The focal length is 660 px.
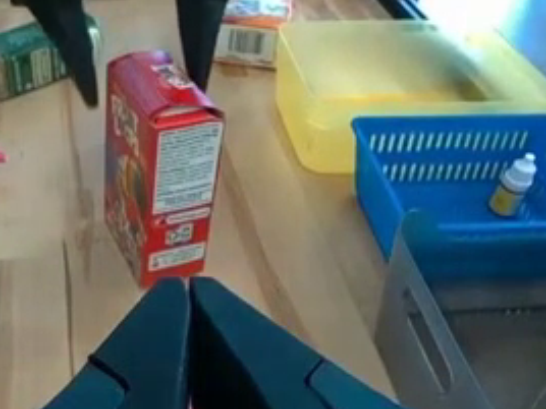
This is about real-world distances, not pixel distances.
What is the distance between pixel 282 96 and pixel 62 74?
0.193 m

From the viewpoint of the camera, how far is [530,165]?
481 mm

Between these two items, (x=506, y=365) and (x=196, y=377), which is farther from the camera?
(x=506, y=365)

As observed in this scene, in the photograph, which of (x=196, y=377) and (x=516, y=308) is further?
(x=516, y=308)

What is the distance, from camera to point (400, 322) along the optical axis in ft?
1.205

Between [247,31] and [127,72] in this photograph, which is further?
[247,31]

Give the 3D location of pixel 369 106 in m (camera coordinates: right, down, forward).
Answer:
(0.079, -0.084, 0.593)

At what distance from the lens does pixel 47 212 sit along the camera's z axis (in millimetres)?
440

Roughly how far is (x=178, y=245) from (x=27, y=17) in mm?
389

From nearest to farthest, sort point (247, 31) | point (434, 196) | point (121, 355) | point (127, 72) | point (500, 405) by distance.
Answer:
1. point (121, 355)
2. point (127, 72)
3. point (500, 405)
4. point (434, 196)
5. point (247, 31)

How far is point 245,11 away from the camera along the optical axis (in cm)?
61.4

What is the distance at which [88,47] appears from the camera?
1.122 feet

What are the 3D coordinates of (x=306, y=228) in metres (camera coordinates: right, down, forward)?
(0.021, 0.017, 0.470)

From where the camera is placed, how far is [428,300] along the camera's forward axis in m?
0.331

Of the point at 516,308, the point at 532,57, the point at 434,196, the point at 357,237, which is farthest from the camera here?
the point at 532,57

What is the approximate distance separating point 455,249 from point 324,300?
0.081m

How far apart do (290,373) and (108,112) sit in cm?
33.6

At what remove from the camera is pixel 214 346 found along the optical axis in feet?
0.277

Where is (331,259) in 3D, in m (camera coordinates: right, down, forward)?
(0.035, 0.036, 0.451)

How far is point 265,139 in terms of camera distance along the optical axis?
541 mm

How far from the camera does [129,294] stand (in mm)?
399

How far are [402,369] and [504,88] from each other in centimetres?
29.7

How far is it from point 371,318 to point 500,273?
83 millimetres
